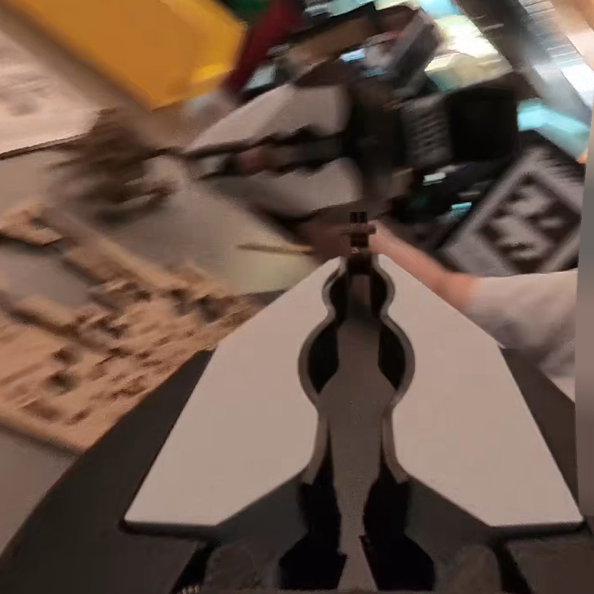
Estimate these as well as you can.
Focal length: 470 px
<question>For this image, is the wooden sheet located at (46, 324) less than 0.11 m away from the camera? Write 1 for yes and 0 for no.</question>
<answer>0</answer>
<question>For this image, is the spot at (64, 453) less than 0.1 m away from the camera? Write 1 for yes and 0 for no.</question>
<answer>0</answer>
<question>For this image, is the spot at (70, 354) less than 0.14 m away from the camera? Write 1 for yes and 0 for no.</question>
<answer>0</answer>
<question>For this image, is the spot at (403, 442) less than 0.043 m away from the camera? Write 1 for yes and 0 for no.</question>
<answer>0</answer>
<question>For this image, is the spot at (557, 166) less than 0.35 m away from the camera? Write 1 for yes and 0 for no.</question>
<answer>0</answer>
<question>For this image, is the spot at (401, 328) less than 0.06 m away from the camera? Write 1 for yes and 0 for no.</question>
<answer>0</answer>
